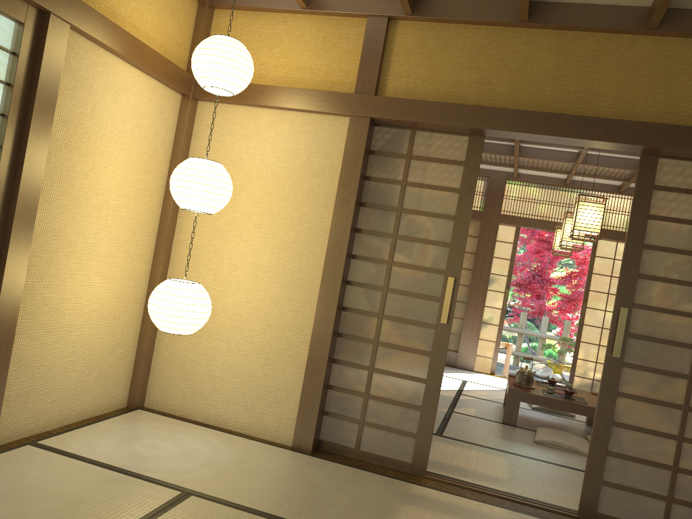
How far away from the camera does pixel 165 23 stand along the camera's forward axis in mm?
3916

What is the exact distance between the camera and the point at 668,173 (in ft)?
11.8

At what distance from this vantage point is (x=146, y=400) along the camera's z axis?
4.29 m

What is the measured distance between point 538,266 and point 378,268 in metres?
8.50

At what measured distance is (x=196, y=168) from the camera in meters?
3.35

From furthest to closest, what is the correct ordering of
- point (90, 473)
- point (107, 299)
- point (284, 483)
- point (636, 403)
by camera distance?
point (107, 299)
point (636, 403)
point (284, 483)
point (90, 473)

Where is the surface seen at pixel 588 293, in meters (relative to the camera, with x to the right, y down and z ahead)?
(3.50, 0.49, 8.63)

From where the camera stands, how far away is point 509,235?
8.98 metres

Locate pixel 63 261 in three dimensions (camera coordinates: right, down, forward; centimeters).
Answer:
(-160, 1, 339)

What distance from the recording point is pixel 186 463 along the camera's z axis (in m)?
3.35

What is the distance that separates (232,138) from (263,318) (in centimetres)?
129

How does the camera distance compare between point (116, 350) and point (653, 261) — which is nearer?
point (653, 261)

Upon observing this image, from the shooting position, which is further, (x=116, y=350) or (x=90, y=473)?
(x=116, y=350)

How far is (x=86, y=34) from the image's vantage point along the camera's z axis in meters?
3.21

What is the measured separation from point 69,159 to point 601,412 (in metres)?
3.41

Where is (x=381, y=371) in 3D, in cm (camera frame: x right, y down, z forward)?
(24, 74, 398)

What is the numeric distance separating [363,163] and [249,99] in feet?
3.05

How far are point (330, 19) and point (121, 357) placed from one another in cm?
270

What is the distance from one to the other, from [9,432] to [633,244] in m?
3.71

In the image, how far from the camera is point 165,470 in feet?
10.5

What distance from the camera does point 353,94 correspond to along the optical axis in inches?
155

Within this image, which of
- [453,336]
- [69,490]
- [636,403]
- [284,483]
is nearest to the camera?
[69,490]

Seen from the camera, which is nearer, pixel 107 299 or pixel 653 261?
pixel 653 261
